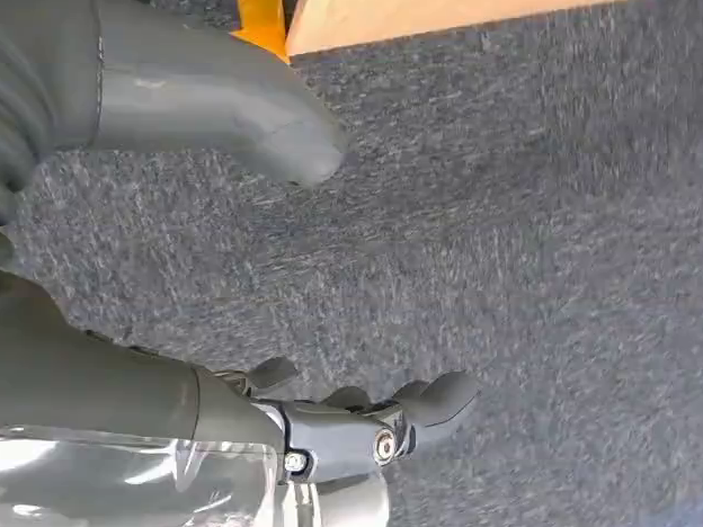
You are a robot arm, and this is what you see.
<question>For this image, determine the depth of pixel (x=358, y=152). I need it in centimeters. No need to be exact.</question>
<answer>Roughly 76 cm</answer>
<question>Looking at this photo, what's the depth of pixel (x=669, y=262) in centimeters? No need to be exact.</question>
<answer>Roughly 93 cm</answer>
<question>How far is pixel (x=326, y=36) from me, looking through this camera in centimeters? No need to be exact.</question>
<answer>Roughly 59 cm</answer>
<question>How far from pixel (x=108, y=237) is pixel (x=358, y=152) in centimeters? No need to be exact.</question>
<answer>Roughly 40 cm</answer>
<question>Which is at a greater distance from the camera, pixel (x=496, y=494) or pixel (x=477, y=52)?</question>
<answer>Pixel (x=496, y=494)</answer>
